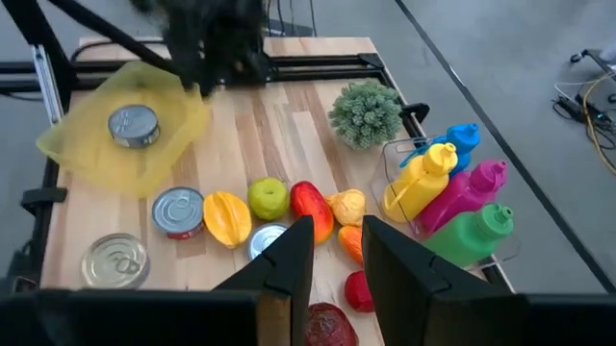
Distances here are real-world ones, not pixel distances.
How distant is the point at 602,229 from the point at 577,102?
121.6 centimetres

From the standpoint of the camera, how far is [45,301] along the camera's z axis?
1.36 inches

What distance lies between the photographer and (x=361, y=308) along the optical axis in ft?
1.578

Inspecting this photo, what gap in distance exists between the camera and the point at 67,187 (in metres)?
0.536

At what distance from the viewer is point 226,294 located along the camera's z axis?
35 mm

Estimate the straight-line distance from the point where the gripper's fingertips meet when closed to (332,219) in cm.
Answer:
44.6

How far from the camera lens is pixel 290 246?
7.9 cm

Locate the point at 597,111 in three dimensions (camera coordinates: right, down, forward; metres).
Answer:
(2.311, -0.500, 2.476)

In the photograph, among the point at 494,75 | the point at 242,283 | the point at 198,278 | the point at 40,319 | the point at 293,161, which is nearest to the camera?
the point at 40,319

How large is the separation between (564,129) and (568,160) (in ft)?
1.085

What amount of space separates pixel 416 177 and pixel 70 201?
580 millimetres

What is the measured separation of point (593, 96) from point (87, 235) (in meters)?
3.529

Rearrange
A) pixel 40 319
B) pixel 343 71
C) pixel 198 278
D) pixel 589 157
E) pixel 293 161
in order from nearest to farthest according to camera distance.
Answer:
pixel 40 319
pixel 198 278
pixel 293 161
pixel 343 71
pixel 589 157

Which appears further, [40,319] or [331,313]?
[331,313]

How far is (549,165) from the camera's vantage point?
2077mm

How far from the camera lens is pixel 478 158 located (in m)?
1.993

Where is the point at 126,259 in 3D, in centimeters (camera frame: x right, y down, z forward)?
(-26.4, 12.4, 45.4)

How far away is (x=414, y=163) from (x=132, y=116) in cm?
52.2

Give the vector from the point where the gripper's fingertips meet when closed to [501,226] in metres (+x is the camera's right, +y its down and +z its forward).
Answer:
(0.257, 0.053, 0.318)

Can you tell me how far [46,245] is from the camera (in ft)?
1.580

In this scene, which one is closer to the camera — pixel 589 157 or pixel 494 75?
pixel 589 157

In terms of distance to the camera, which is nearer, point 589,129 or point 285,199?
point 285,199

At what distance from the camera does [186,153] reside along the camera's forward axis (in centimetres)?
61.9

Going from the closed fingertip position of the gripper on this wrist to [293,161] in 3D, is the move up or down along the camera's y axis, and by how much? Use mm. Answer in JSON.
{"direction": "up", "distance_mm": 45}

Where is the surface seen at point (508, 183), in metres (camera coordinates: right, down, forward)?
(1.244, 0.053, 1.921)

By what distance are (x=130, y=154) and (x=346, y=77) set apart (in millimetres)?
546

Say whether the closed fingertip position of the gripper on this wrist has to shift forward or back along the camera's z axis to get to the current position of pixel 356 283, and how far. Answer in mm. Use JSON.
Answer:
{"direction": "forward", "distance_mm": 378}
